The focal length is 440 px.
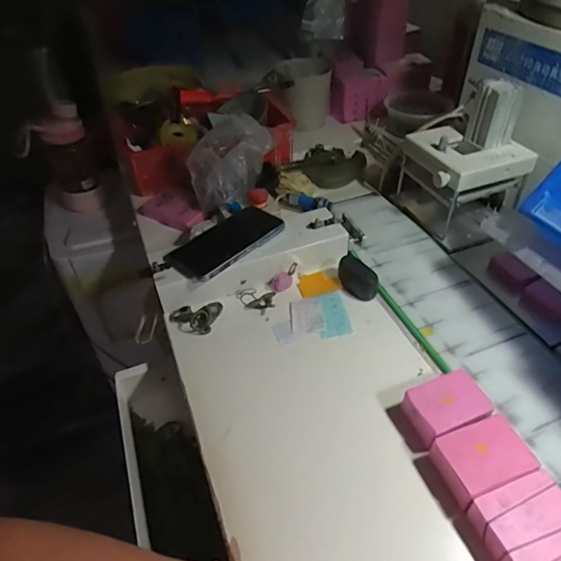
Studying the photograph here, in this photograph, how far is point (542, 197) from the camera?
43.5cm

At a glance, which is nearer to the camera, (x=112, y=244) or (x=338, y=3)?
(x=112, y=244)

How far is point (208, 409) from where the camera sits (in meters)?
0.45

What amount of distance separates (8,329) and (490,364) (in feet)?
4.43

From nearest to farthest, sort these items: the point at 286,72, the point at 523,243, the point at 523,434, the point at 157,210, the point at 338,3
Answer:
the point at 523,434 < the point at 523,243 < the point at 157,210 < the point at 286,72 < the point at 338,3

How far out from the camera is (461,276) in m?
0.56

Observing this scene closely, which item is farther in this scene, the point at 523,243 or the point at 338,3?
the point at 338,3

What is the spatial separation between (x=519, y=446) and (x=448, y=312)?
7.01 inches

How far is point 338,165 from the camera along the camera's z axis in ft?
2.65

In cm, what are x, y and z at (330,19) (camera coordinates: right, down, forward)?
(11.8, -61.4, 102.7)

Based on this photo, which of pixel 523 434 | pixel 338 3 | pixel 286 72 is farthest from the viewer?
pixel 338 3

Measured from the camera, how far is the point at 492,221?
48.4 cm

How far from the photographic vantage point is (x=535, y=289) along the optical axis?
0.53 m

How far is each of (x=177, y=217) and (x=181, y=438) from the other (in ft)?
1.11

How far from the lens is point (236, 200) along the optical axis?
2.145 feet

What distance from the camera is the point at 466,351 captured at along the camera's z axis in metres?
0.48

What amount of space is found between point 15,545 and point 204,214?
0.47 m

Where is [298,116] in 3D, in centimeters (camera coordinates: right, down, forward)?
(3.7, -33.0, 88.4)

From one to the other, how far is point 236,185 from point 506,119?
37.5 cm

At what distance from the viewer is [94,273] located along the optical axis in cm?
77.4

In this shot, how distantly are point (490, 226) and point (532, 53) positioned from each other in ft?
0.89

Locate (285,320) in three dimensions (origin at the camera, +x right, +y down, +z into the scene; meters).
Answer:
(0.006, 0.047, 0.528)

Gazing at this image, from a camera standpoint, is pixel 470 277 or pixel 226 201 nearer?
pixel 470 277
